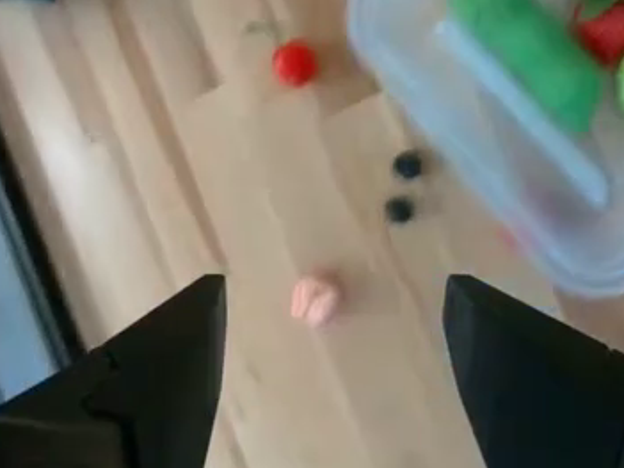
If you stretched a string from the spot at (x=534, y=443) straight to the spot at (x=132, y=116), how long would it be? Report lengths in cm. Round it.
Close to 35 centimetres.
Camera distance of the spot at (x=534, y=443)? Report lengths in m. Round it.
I'd estimate 0.08 metres.
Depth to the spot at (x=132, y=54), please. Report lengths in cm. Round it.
I'd say 36 centimetres.
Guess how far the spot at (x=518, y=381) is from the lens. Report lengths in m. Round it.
Maybe 0.08 metres.
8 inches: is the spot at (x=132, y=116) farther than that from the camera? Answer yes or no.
Yes
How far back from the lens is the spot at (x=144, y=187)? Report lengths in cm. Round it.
38 centimetres from the camera.
